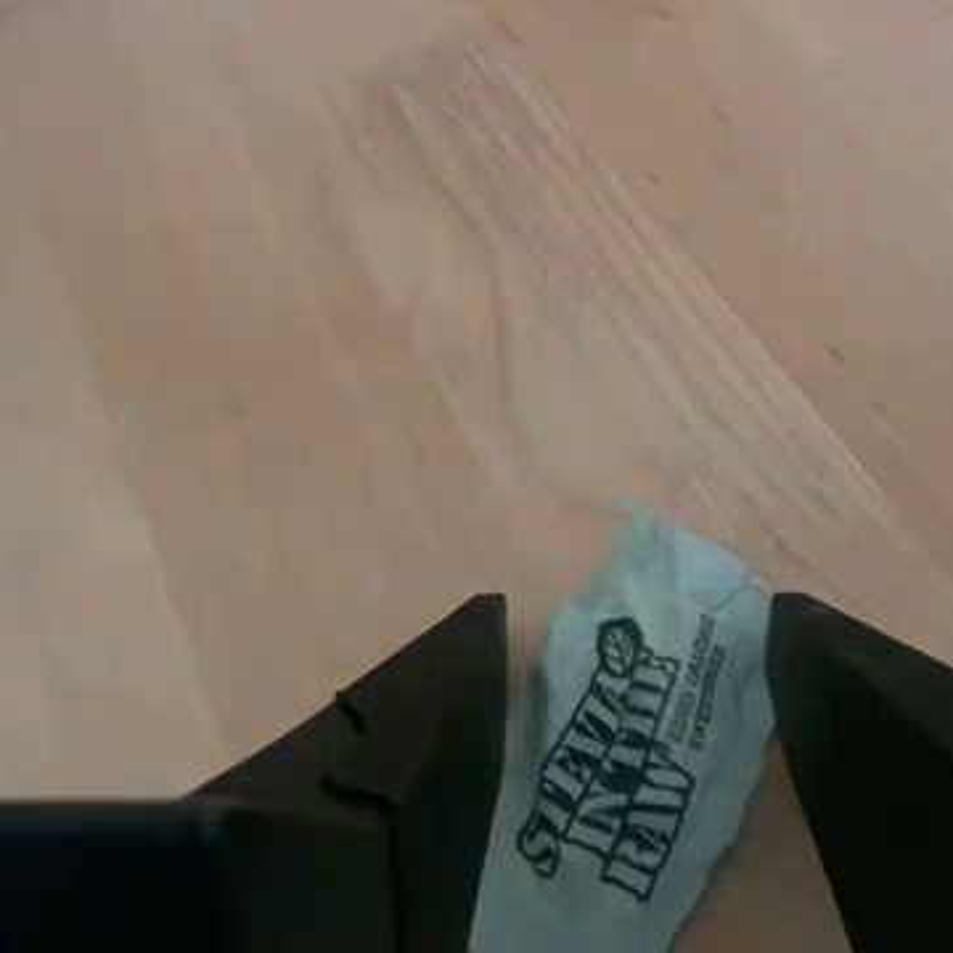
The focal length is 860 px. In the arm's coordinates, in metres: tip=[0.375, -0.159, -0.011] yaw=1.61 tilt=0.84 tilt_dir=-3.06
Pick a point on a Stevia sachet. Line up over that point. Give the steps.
Stevia sachet: pixel (634, 747)
Going straight down, the gripper lands at: (634, 626)
Error right in the picture: about -0.001 m
Error up in the picture: about -0.015 m
Picture right, in the arm's axes = (cos(yaw), sin(yaw)) = (cos(1.61), sin(1.61)) = (-0.039, 0.999)
Picture up, in the arm's axes = (-sin(yaw), cos(yaw)) = (-0.999, -0.039)
Move = error right * picture right + error up * picture up = -0.001 * (-0.039, 0.999) + (-0.015) * (-0.999, -0.039) = (0.015, 0.000) m
Goal = tip + move = (0.375, -0.159) + (0.015, 0.000) = (0.390, -0.159) m
Distance to move = sqrt(0.015^2 + 0.000^2) = 0.015 m
Already lined up (within 0.02 m)? 0.015 < 0.02, so yes
